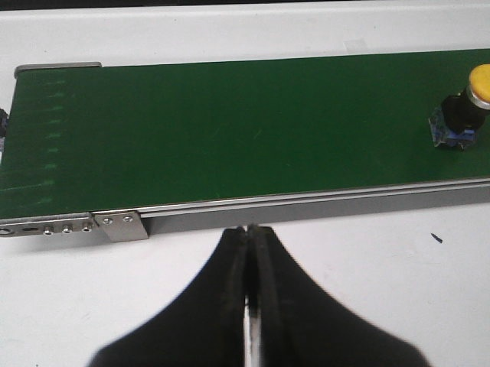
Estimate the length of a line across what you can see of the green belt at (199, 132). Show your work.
True span ≈ 38.0 cm
Endpoints: (6, 145), (428, 117)
Apparent span = √((428 − 6)² + (145 − 117)²) = 423 px
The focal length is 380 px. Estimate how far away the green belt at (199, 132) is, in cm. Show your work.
Depth = focal length × true span / apparent span = 380 × 38.0 / 423 = 34.1 cm
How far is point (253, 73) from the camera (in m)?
0.376
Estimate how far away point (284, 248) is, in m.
0.095
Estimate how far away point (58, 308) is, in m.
0.327
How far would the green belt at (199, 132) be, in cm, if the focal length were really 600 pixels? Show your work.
Depth = focal length × true span / apparent span = 600 × 38.0 / 423 = 53.9 cm
